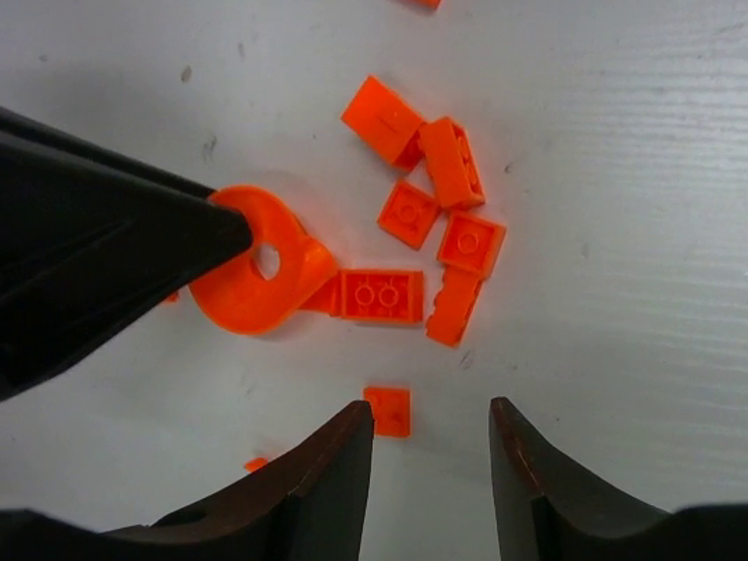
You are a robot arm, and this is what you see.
Prompt: Which of the two, the orange lego at pixel x=377, y=115 or the small orange brick at pixel x=392, y=412, is closer to the fingers of the gripper?
(A) the orange lego (B) the small orange brick
Response: B

